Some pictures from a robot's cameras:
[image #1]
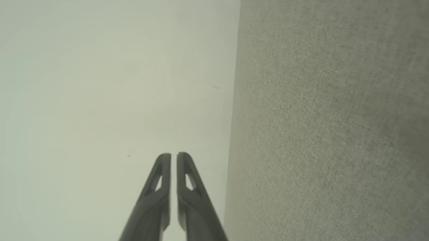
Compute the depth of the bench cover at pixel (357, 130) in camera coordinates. 0.160 m
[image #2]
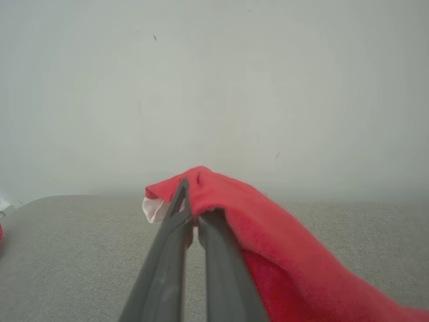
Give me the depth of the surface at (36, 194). 0.805 m
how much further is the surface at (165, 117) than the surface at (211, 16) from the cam 0.113 m
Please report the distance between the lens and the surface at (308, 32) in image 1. 0.207 m
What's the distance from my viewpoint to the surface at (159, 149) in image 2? 0.539 m
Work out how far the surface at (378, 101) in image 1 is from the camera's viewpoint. 0.146 m
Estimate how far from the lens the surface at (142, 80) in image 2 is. 0.472 m
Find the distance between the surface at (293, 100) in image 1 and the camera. 0.229 m
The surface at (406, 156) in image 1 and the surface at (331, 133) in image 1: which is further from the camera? the surface at (331, 133) in image 1
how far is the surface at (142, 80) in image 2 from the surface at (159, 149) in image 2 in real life 0.160 m
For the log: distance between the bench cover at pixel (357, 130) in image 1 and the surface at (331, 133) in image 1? 0.023 m
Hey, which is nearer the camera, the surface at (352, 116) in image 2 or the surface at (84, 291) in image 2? the surface at (84, 291) in image 2
